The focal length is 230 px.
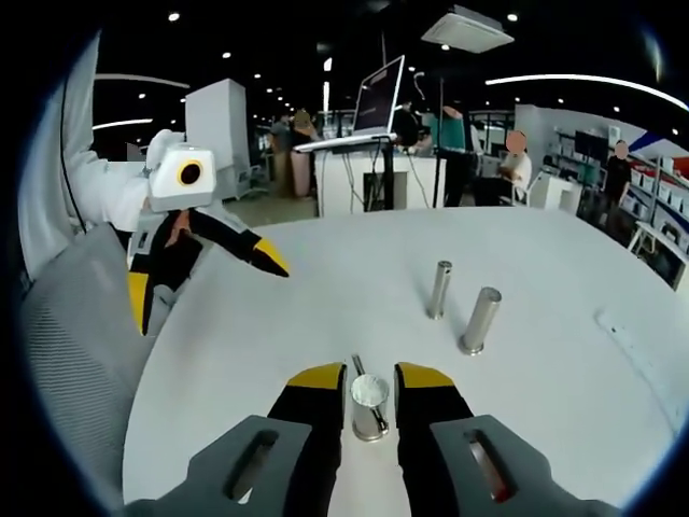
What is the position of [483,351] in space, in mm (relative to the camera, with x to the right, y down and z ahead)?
(118, 83, 181)

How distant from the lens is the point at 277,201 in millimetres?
3575

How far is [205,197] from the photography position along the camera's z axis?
19.7 cm

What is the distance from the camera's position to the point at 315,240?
39.4 centimetres

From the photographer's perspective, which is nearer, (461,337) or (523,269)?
(461,337)

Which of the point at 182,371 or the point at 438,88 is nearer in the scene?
the point at 182,371

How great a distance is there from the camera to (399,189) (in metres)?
2.030

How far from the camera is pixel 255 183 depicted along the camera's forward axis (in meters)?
4.304

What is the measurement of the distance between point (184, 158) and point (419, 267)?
0.310 meters

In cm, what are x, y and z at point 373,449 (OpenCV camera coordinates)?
(1.0, 12.6, 11.7)

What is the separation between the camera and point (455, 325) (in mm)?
214

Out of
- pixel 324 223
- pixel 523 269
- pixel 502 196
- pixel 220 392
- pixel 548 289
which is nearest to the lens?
pixel 220 392

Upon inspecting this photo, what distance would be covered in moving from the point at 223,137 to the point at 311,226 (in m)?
4.677

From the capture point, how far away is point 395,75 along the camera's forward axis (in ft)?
1.488

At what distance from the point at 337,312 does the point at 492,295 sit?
0.507 ft

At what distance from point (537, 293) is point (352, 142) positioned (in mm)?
509

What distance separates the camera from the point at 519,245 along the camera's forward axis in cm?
36.6
